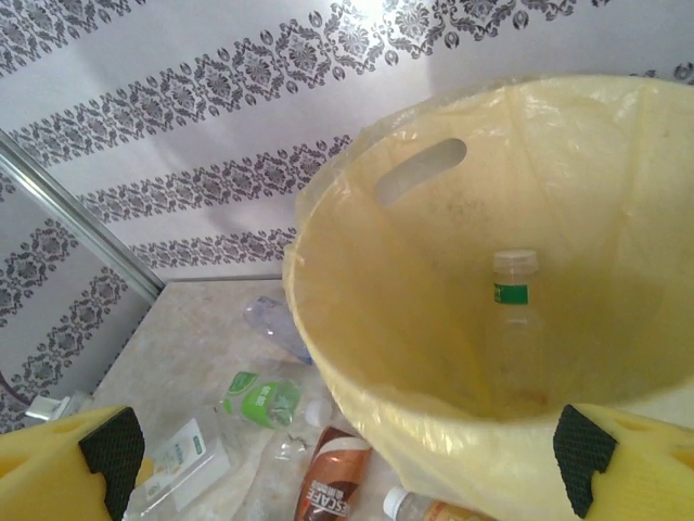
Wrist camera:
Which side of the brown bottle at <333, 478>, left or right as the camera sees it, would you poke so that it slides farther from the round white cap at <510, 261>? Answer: right
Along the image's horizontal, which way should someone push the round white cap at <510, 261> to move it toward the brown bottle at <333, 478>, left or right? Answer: left
